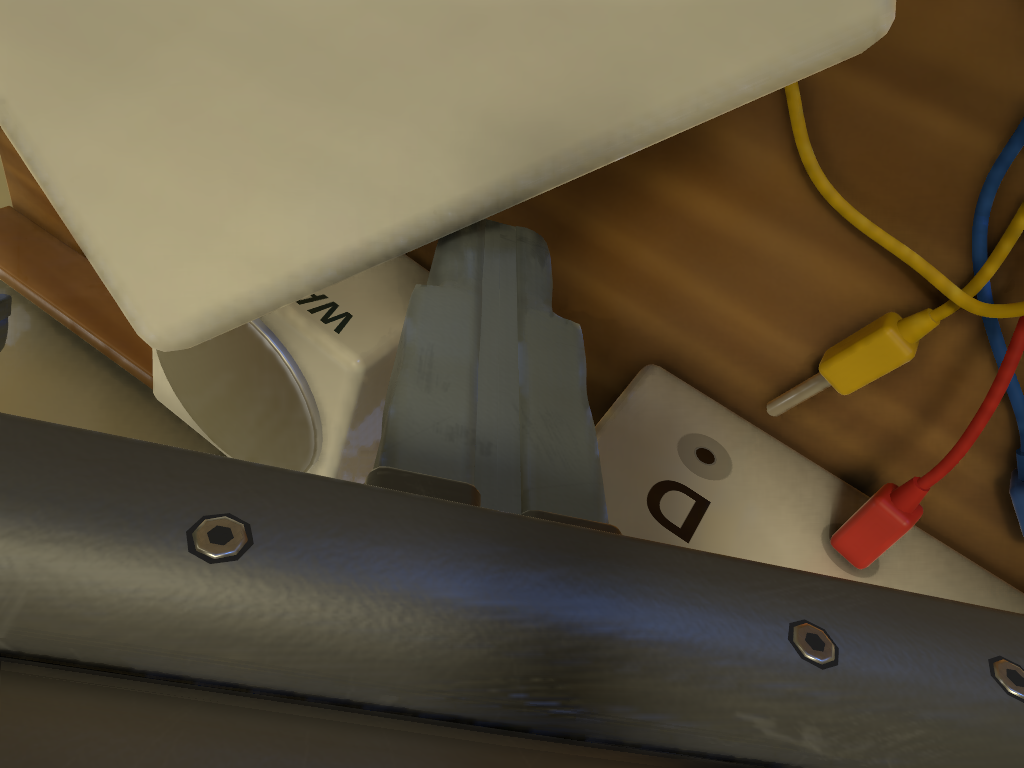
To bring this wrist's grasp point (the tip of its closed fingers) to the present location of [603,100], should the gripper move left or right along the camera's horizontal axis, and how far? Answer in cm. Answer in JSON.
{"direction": "right", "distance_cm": 1.8}

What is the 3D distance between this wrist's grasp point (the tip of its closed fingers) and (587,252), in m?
0.168

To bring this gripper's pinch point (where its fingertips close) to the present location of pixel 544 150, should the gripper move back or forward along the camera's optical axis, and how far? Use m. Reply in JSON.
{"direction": "back", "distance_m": 0.036}

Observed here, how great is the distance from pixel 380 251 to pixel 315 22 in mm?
34

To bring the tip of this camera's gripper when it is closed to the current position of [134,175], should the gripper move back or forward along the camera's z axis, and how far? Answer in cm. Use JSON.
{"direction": "back", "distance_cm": 3.5}

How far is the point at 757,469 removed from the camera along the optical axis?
11.47 inches

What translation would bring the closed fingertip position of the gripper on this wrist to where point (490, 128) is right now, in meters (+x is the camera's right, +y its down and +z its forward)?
(0.002, -0.015, -0.037)

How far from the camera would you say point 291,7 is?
0.107 metres

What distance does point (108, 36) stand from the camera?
0.108m

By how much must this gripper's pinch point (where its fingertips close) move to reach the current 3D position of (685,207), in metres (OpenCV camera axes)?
(0.068, -0.041, 0.129)

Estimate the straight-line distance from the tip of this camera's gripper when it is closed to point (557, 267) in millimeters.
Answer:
177

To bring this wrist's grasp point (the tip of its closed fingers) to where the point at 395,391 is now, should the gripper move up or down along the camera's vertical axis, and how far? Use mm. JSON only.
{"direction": "down", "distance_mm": 24}

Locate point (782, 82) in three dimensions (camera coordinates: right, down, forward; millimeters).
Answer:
(40, -45, 114)

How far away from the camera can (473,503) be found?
8.2 centimetres

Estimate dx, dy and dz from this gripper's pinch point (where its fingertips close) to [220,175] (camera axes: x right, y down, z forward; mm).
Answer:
(-39, -8, -35)

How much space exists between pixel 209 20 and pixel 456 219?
1.73 inches

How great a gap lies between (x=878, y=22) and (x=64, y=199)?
0.123 metres

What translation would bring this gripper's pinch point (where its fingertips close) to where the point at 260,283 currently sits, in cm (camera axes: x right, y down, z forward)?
(-3.5, 0.7, -2.8)

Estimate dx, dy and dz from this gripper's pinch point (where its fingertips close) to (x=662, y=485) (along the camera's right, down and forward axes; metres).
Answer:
(0.058, 0.059, 0.122)

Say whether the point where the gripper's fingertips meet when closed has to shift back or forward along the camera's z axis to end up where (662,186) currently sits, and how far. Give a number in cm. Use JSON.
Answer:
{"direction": "forward", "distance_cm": 13.0}
